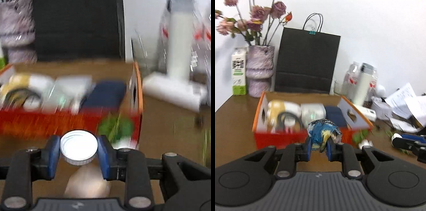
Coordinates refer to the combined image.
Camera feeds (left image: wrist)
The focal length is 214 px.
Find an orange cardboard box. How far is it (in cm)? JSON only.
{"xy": [49, 122], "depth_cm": 32.7}
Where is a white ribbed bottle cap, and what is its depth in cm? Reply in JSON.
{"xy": [79, 147], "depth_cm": 12.1}
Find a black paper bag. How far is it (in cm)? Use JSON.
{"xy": [78, 10], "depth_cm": 53.5}
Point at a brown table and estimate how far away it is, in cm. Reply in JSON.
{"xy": [164, 141], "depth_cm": 33.0}
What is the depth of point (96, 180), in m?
0.23
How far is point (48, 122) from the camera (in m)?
0.33
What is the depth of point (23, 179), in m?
0.07
